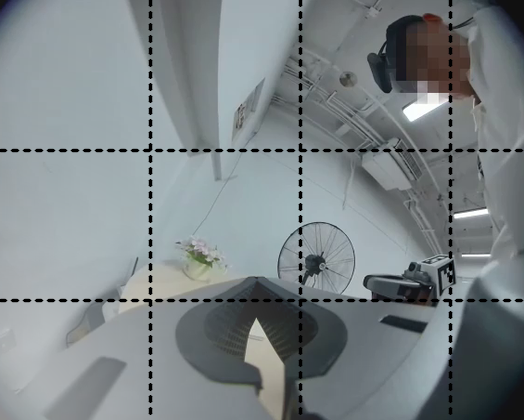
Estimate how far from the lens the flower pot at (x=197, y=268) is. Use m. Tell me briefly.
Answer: Estimated at 0.53 m.
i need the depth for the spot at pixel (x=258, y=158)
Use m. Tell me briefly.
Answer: The depth is 1.84 m.
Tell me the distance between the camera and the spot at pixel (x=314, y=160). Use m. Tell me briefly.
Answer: Depth: 2.08 m.
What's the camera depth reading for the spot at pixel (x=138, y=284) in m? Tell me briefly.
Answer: Looks like 0.29 m.
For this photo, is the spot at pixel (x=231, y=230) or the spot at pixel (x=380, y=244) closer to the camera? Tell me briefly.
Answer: It's the spot at pixel (x=231, y=230).
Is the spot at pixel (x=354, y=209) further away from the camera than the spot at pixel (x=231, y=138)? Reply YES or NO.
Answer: YES
